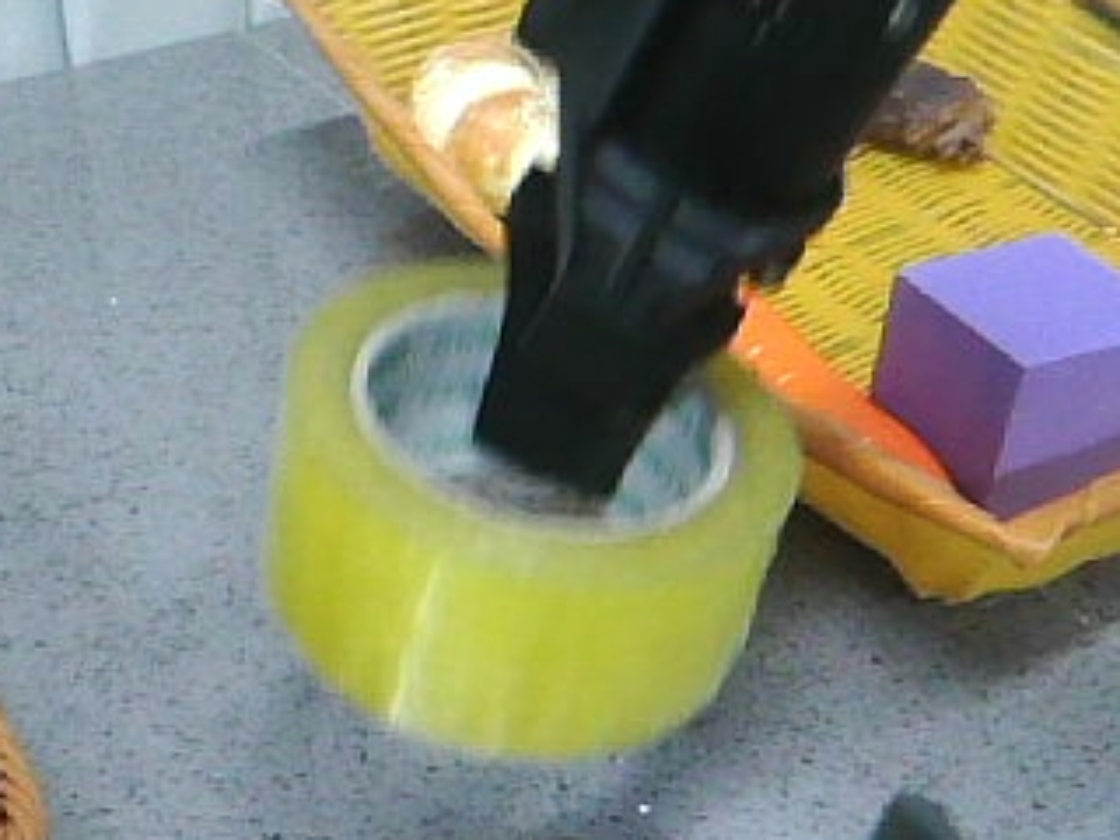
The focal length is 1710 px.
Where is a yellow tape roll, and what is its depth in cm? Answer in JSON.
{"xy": [505, 621], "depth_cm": 32.8}
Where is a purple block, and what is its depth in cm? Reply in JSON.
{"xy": [1027, 358], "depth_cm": 46.7}
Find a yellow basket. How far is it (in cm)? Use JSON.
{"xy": [1111, 162], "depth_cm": 65.7}
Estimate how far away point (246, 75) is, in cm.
77.0
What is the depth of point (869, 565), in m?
0.51
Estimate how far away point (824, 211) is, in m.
0.34
